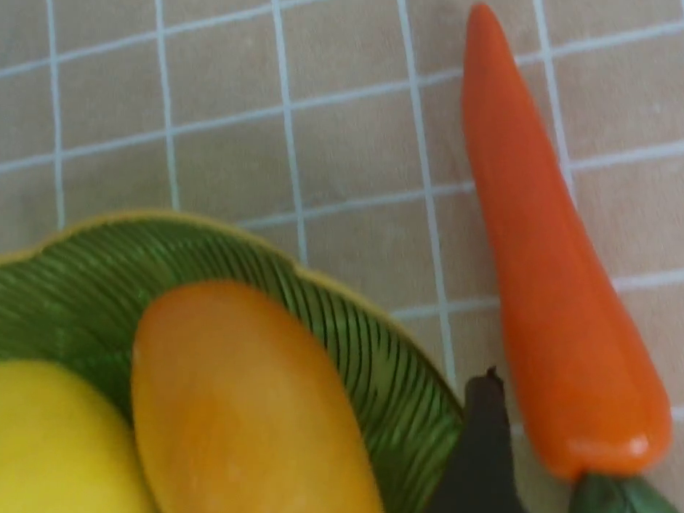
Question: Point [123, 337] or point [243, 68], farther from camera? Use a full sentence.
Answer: Between point [123, 337] and point [243, 68], the one lying at greater depth is point [243, 68].

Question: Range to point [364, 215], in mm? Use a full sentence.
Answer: Looking through the camera, point [364, 215] is about 247 millimetres away.

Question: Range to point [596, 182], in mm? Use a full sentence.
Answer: The camera sees point [596, 182] at a depth of 227 millimetres.

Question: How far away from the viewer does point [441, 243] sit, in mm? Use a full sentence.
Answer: Relative to the camera, point [441, 243] sits at a depth of 237 millimetres.

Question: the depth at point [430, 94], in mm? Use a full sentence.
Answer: The photo places point [430, 94] at a depth of 248 millimetres.

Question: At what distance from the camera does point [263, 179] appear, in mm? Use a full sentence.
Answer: Point [263, 179] has a depth from the camera of 262 millimetres.

